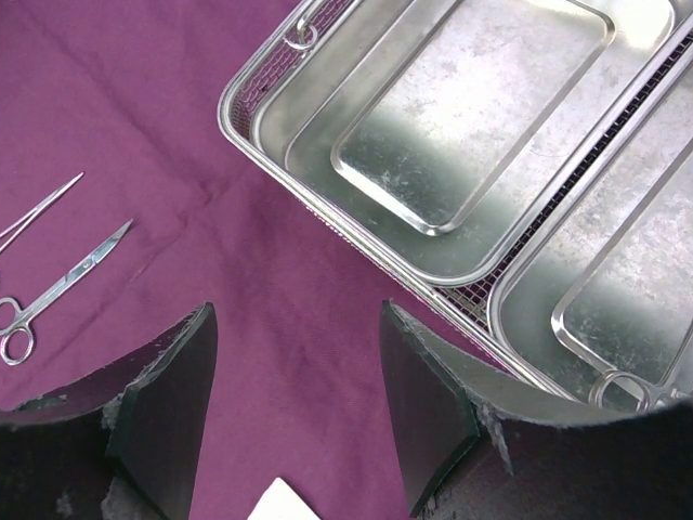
**How far away does the surface at [146, 93] sit from the point where this was shot? [cm] Tell me briefly.**
Roughly 34.5cm from the viewpoint.

**i need the depth for the surface at [213, 99]
[cm] Tell me briefly.**
Looks like 33.5cm.

**In this picture, how far from the camera is the surface at [537, 159]? [cm] Tell me briefly.**
It's about 28.4cm away.

**If you measured straight from the surface at [475, 67] to the surface at [301, 433] with a ruler, what would you get? [cm] Tell me briefly.**
~24.9cm

**Tell me how far into the scene the surface at [232, 496] sits, measured from the camera. [cm] Tell me briefly.**
26.5cm or so.

